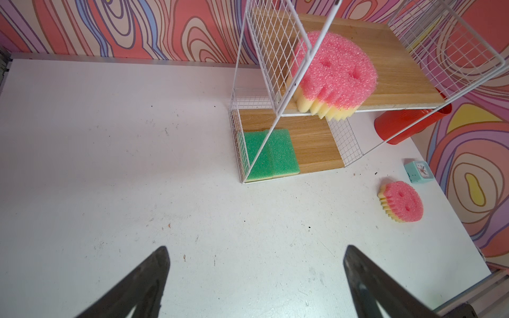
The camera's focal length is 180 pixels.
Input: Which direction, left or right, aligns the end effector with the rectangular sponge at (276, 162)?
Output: Right
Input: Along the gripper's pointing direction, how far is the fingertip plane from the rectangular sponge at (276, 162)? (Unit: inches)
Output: Approximately 12.0 inches
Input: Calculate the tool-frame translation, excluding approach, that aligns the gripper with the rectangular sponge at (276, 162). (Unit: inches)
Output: 2.0 inches right, 4.5 inches down
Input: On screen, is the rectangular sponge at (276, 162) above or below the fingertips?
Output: Above
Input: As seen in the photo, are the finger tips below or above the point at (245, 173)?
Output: Below
